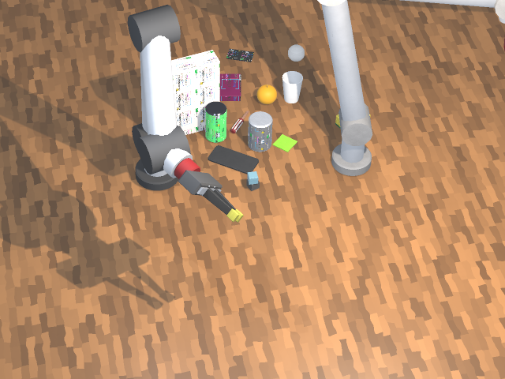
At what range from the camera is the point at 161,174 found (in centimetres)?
378.8

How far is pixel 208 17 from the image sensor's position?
14.408 ft

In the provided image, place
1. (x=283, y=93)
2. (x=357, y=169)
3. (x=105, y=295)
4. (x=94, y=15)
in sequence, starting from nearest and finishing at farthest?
(x=105, y=295) < (x=357, y=169) < (x=283, y=93) < (x=94, y=15)

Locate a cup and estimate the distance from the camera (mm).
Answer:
[292,86], 4024 mm

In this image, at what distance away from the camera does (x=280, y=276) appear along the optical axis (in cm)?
357.4

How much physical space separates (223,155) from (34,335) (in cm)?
86.2

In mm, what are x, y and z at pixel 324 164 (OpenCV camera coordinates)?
(223, -77, 3895)

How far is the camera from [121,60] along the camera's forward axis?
422.1cm

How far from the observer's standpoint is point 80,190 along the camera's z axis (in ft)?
12.446

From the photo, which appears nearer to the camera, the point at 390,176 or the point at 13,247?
the point at 13,247

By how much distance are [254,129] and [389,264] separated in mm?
609

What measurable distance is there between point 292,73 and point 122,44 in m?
0.619

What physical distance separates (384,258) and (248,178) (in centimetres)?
47.6

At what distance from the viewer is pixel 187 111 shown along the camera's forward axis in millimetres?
3905

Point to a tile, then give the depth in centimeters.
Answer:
(285,143), 395.2 centimeters

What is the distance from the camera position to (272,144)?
155.48 inches

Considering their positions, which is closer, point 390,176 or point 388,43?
point 390,176

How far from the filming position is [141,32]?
335.1 cm

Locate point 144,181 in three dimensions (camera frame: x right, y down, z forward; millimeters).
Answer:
(-323, -23, 3782)
